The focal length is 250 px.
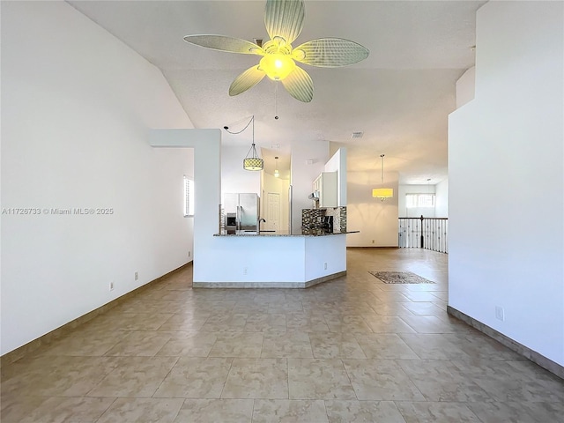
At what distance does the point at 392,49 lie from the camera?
3.56m

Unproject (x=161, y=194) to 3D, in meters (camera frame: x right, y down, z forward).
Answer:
(-2.30, -0.33, 4.72)

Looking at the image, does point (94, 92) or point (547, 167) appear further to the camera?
point (94, 92)

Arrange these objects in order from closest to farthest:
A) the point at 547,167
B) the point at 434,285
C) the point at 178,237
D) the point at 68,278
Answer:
the point at 547,167 < the point at 68,278 < the point at 434,285 < the point at 178,237

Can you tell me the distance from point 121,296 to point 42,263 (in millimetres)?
1324

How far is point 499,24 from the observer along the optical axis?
2521 millimetres

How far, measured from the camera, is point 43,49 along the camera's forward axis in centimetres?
238

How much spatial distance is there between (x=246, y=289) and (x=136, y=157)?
278 centimetres

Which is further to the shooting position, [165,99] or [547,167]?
[165,99]

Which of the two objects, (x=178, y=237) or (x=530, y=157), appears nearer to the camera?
(x=530, y=157)

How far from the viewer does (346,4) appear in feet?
9.02

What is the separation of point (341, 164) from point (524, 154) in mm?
3085

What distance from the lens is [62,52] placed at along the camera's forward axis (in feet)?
8.47

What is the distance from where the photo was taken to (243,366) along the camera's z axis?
2029mm

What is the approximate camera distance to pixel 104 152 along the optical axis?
126 inches

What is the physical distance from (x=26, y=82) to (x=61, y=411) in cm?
266

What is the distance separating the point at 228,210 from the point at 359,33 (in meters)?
5.30

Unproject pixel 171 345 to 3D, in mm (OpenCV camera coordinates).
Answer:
(-1058, 1285, 2361)

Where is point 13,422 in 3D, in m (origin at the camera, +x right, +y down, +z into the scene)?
(-1.58, 1.25, 1.46)

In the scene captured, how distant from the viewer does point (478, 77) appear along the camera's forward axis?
9.00 ft

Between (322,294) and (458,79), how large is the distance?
4371mm

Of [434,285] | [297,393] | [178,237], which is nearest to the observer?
[297,393]

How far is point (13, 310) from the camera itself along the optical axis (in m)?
2.11
